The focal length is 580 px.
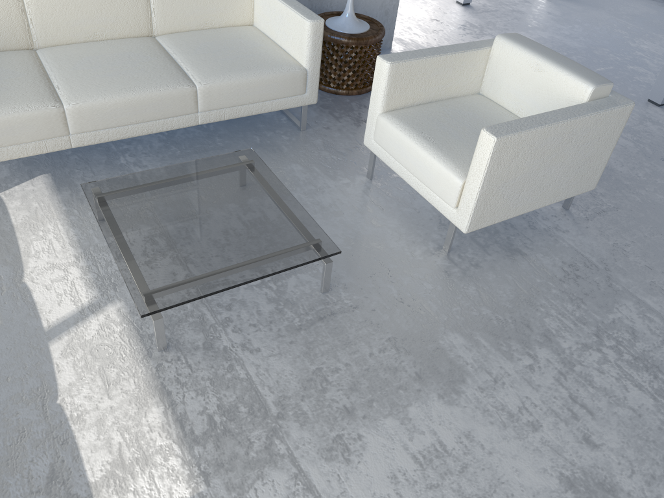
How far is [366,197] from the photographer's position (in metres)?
2.69

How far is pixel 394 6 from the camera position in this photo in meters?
3.92

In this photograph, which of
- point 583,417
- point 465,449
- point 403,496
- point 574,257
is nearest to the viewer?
point 403,496

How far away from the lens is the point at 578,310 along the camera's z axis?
2.25 meters

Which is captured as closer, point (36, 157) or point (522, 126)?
point (522, 126)

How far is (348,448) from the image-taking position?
1.71 m

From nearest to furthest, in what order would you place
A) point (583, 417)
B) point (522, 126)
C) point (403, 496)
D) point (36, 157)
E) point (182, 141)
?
1. point (403, 496)
2. point (583, 417)
3. point (522, 126)
4. point (36, 157)
5. point (182, 141)

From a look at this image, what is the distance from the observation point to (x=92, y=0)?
2.71 m

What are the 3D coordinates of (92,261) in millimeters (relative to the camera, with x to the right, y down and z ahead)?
(-914, 48, 2194)

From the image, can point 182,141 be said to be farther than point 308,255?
Yes

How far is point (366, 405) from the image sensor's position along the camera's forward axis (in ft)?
5.99

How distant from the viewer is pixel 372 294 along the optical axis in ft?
7.24

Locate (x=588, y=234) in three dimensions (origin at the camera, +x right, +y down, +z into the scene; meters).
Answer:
(1.18, -0.07, 2.64)

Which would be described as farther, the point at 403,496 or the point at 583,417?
the point at 583,417

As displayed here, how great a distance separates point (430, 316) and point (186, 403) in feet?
3.04

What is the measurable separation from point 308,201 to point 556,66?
120 cm

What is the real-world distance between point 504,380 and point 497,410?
134 millimetres

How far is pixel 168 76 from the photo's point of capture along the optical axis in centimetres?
261

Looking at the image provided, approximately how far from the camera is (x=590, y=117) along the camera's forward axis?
88.3 inches

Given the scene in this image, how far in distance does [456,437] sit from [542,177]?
3.73ft

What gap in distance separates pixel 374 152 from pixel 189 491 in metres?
1.68

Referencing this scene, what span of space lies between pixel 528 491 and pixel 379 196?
146 cm

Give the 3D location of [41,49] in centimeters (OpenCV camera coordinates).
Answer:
(-137, -94, 271)
